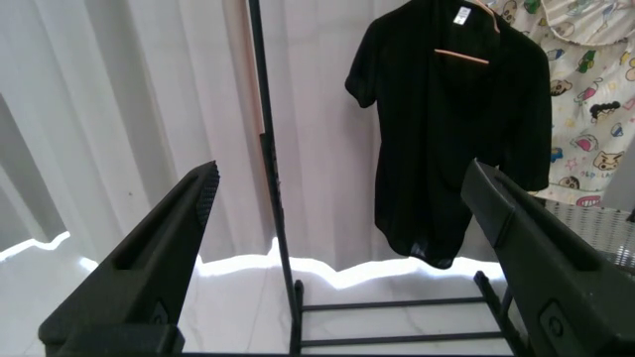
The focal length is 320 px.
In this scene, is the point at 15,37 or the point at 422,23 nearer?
the point at 422,23

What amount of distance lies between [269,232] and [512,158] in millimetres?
1014

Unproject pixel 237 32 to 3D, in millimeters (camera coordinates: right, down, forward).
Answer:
(-240, -473, 1029)

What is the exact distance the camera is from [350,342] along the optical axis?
1.069 meters

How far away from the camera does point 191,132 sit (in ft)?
3.822

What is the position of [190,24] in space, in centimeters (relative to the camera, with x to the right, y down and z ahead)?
(-38.0, -48.7, 100.3)

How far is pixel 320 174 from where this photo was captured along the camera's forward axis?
3.989 feet

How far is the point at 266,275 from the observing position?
135.0 cm

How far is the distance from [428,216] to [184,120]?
87.1 centimetres

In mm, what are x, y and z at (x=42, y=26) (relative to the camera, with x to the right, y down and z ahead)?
(-772, -440, 917)

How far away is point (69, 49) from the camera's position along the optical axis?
942 millimetres

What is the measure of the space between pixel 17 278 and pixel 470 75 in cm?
183.6

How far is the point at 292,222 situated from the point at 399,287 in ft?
1.624

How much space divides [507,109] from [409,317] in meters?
0.814

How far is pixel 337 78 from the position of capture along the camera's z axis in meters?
1.055

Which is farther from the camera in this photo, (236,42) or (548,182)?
(236,42)

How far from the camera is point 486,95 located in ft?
2.076

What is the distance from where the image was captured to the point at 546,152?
58.7 cm

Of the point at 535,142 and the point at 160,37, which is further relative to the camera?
the point at 160,37

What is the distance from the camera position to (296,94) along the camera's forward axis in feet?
3.598

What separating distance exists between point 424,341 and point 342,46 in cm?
99.1
